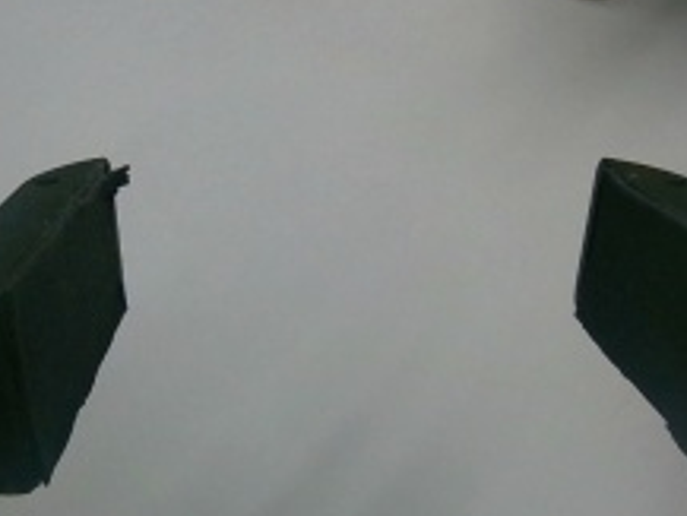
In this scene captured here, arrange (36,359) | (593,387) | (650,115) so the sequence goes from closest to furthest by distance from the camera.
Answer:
(36,359)
(593,387)
(650,115)

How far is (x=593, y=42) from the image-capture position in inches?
13.43

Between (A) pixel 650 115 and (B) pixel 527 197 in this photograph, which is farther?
(A) pixel 650 115

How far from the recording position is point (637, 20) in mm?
362

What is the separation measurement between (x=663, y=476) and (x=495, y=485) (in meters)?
0.051

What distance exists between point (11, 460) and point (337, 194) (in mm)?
180

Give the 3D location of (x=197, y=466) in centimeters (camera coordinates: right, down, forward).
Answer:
(-3.8, 5.4, 17.6)

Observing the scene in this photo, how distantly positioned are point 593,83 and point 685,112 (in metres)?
0.043

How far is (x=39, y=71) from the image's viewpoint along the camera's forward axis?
257 millimetres

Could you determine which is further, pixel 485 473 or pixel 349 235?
pixel 349 235

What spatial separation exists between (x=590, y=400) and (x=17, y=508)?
16.2 cm

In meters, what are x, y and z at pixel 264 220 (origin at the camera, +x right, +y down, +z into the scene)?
(-0.027, -0.013, 0.232)

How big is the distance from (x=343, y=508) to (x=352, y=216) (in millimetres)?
101

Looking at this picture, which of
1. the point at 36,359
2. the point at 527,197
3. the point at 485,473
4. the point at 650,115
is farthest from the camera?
the point at 650,115

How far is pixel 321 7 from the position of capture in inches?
12.51

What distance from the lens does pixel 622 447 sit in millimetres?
205

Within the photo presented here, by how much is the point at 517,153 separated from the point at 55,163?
0.176m

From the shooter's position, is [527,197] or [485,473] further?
[527,197]

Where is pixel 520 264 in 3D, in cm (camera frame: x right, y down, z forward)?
(6.1, 0.2, 24.2)

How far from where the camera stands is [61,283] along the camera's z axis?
0.082 meters

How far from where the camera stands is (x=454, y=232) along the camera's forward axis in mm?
245

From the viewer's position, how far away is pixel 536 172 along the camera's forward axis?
273 mm

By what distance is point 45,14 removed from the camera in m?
0.280
